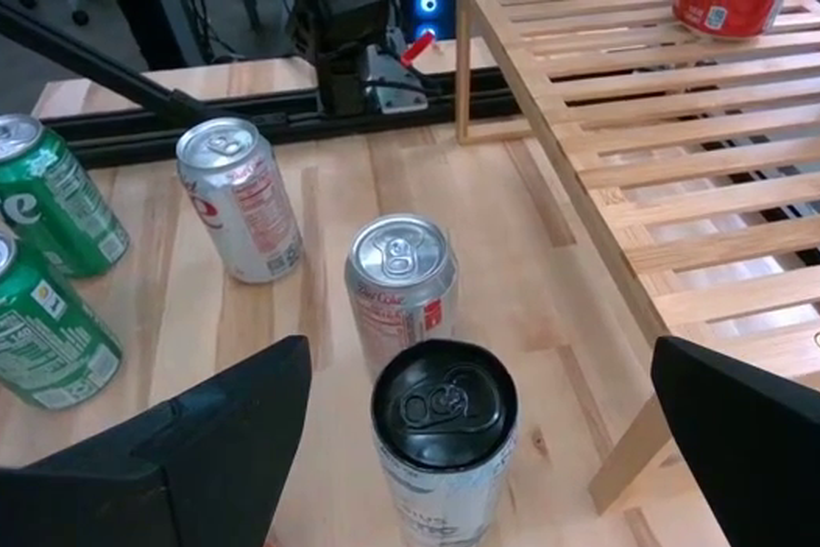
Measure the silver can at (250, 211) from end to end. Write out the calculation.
Actual size ≈ 12.7 cm
Endpoints: (205, 122), (282, 275)
Size in the image = sqrt((282 - 205)^2 + (275 - 122)^2) = 171 px
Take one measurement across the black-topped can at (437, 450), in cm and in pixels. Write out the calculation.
Actual size ≈ 4.8 cm
Endpoints: (378, 450), (513, 450)
Size in the image = 513 - 378 = 135 px
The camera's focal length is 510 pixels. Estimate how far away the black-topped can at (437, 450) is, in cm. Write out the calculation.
Distance = focal length * actual size / size in the image = 510 * 4.8 / 135 = 18.1 cm
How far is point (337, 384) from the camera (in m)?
0.36
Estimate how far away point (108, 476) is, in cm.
5.3
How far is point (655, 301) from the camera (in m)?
0.20
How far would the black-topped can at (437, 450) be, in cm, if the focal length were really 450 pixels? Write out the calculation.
Distance = focal length * actual size / size in the image = 450 * 4.8 / 135 = 16.0 cm
